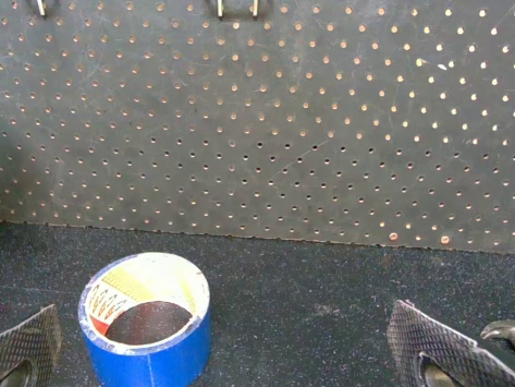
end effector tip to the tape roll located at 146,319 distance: 8.3 inches.
